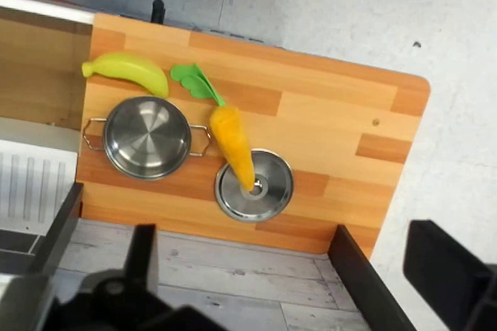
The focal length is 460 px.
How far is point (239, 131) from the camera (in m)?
0.53
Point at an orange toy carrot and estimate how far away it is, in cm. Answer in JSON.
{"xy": [233, 141], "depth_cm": 53.0}
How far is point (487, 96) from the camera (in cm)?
117.3
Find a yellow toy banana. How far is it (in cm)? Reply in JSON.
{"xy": [131, 71], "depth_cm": 50.9}
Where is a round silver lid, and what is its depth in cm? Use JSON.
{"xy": [271, 182], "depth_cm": 58.5}
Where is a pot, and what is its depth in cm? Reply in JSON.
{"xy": [148, 137], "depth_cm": 55.0}
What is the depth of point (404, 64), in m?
1.14
